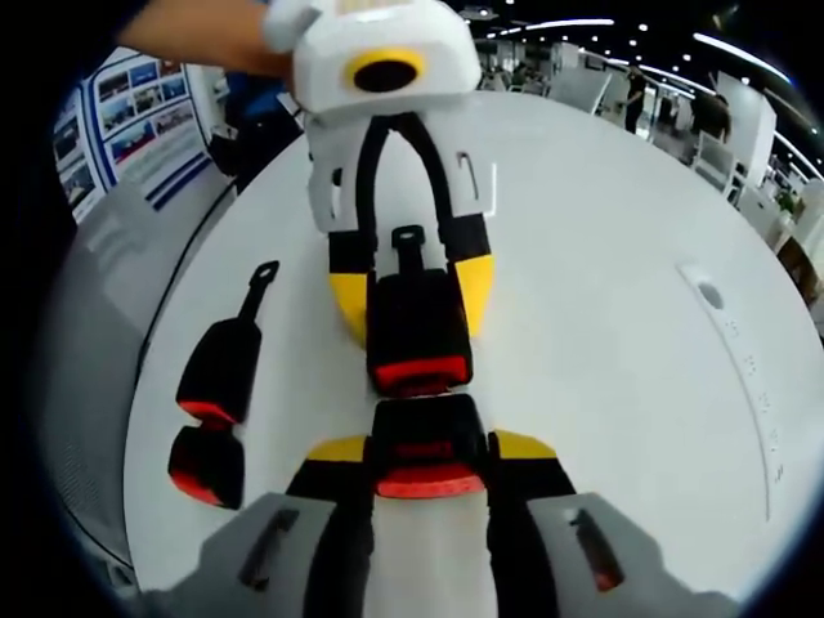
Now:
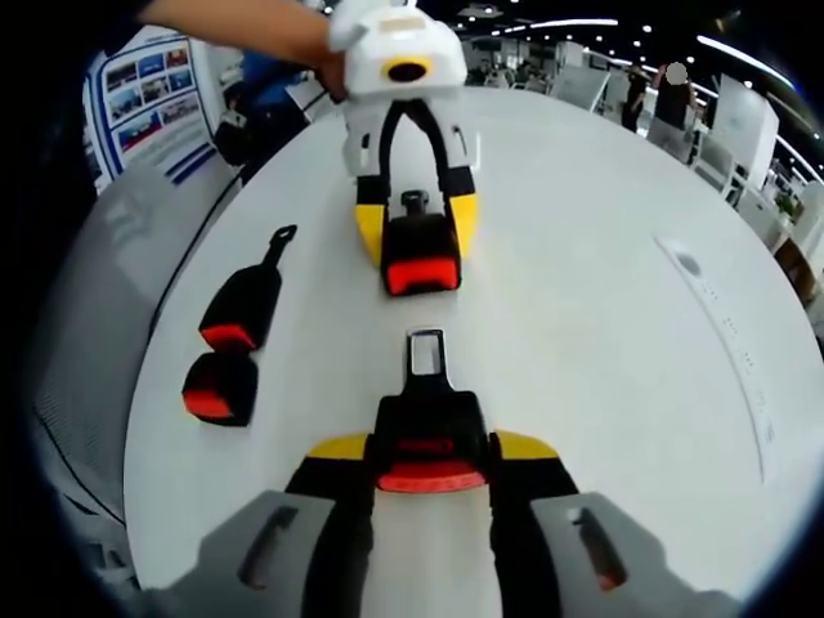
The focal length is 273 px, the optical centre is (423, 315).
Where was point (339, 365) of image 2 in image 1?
hidden
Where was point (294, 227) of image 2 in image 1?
[275, 263]
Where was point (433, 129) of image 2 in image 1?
[431, 156]
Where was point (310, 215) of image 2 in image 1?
[293, 250]
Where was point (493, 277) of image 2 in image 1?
[506, 336]
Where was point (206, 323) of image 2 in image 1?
[183, 394]
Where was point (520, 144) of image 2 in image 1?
[525, 155]
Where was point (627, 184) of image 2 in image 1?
[641, 199]
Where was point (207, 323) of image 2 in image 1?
[184, 394]
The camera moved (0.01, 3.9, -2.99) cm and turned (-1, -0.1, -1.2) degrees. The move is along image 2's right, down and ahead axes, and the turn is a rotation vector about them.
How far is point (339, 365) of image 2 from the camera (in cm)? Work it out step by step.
Match in image 1: hidden, so can't triangulate
Estimated depth ≈ 15.8 cm
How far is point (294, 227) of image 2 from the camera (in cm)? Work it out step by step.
Match in image 1: (275, 263)
Lens distortion: too large to triangulate
Estimated depth ≈ 25.9 cm
